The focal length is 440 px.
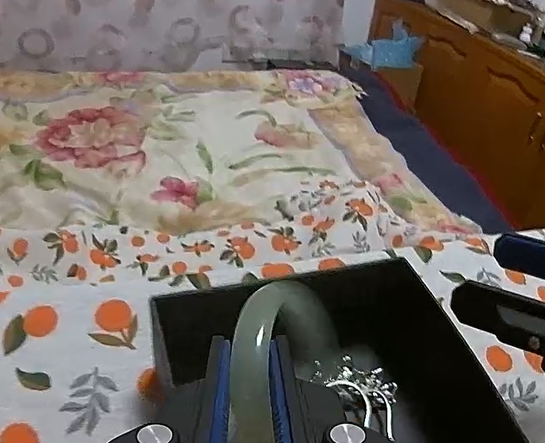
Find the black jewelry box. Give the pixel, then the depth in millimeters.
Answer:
(434, 361), 196 millimeters

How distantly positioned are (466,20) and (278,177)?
48.69 inches

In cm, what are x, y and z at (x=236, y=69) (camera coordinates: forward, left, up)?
(201.9, 16.6, 72.4)

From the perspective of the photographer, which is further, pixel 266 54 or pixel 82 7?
pixel 266 54

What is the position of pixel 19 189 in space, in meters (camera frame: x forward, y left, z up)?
(0.728, 0.471, 0.065)

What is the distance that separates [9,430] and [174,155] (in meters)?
0.774

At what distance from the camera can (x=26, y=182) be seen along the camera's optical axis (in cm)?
74.8

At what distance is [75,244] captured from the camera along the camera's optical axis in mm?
568

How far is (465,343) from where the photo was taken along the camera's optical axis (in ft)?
0.587

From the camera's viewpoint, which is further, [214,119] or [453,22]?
[453,22]

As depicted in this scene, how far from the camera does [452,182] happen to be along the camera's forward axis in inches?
38.40

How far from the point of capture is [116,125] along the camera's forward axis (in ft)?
3.159

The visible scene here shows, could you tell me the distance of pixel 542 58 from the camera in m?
1.423

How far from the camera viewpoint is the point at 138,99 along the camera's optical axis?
108.0 centimetres

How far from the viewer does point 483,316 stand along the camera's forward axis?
15.4 centimetres

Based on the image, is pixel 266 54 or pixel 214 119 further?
pixel 266 54

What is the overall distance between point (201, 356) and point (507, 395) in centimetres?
18.3

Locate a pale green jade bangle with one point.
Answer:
(255, 362)

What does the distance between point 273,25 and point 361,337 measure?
1.955 m
